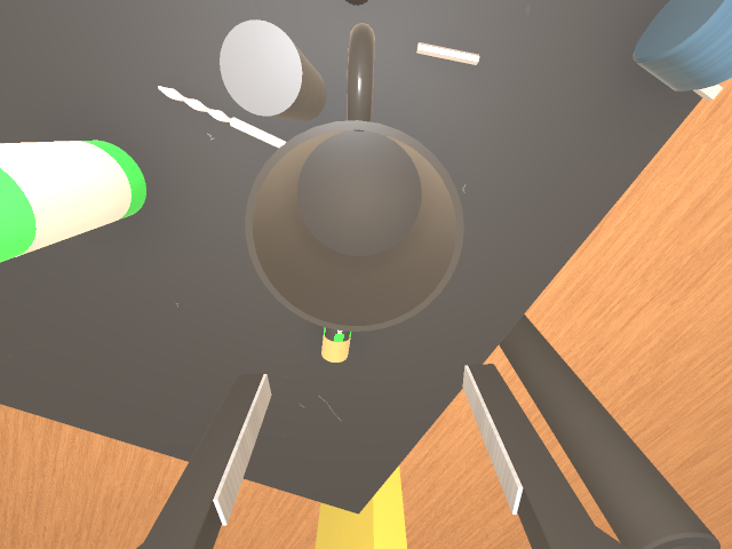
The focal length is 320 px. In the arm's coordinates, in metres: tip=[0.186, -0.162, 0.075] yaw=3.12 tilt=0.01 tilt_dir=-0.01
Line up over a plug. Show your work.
Plug: pixel (690, 46)
Spot straight below the gripper: (366, 254)
Offset right in the picture ~ 0.153 m
Offset up in the picture ~ 0.108 m
Picture right, in the arm's axes = (cos(yaw), sin(yaw)) = (cos(3.12), sin(3.12)) = (-1.000, 0.022)
Picture up, in the arm's axes = (-sin(yaw), cos(yaw)) = (-0.022, -1.000)
Move = offset right * picture right + offset up * picture up = 0.153 * (-1.000, 0.022) + 0.108 * (-0.022, -1.000) = (-0.155, -0.105) m
Target = tip + move = (0.186, -0.162) + (-0.155, -0.105) = (0.031, -0.267) m
Length of the move = sqrt((-0.155)**2 + (-0.105)**2) = 0.187 m
Already lined up (within 0.02 m)? 0.187 >= 0.02, so no
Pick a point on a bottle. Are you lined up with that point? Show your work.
Bottle: pixel (63, 191)
Spot straight below the gripper: (366, 254)
Offset right in the picture ~ -0.143 m
Offset up in the picture ~ 0.060 m
Picture right, in the arm's axes = (cos(yaw), sin(yaw)) = (cos(3.12), sin(3.12)) = (-1.000, 0.022)
Picture up, in the arm's axes = (-sin(yaw), cos(yaw)) = (-0.022, -1.000)
Move = offset right * picture right + offset up * picture up = -0.143 * (-1.000, 0.022) + 0.060 * (-0.022, -1.000) = (0.142, -0.063) m
Target = tip + move = (0.186, -0.162) + (0.142, -0.063) = (0.328, -0.225) m
Length of the move = sqrt(0.142**2 + (-0.063)**2) = 0.155 m
Lined up (within 0.02 m)? 0.155 >= 0.02, so no
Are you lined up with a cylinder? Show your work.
Cylinder: pixel (270, 73)
Spot straight below the gripper: (366, 254)
Offset right in the picture ~ -0.031 m
Offset up in the picture ~ 0.100 m
Picture right, in the arm's axes = (cos(yaw), sin(yaw)) = (cos(3.12), sin(3.12)) = (-1.000, 0.022)
Picture up, in the arm's axes = (-sin(yaw), cos(yaw)) = (-0.022, -1.000)
Move = offset right * picture right + offset up * picture up = -0.031 * (-1.000, 0.022) + 0.100 * (-0.022, -1.000) = (0.029, -0.101) m
Target = tip + move = (0.186, -0.162) + (0.029, -0.101) = (0.215, -0.263) m
Length of the move = sqrt(0.029**2 + (-0.101)**2) = 0.105 m
Lined up (within 0.02 m)? 0.105 >= 0.02, so no
